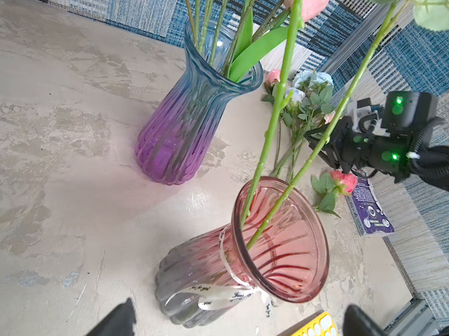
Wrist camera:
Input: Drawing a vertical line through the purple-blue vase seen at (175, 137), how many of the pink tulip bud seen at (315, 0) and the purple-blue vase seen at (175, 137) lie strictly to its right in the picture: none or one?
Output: one
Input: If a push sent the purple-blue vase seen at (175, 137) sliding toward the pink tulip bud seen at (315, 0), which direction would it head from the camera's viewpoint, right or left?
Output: right
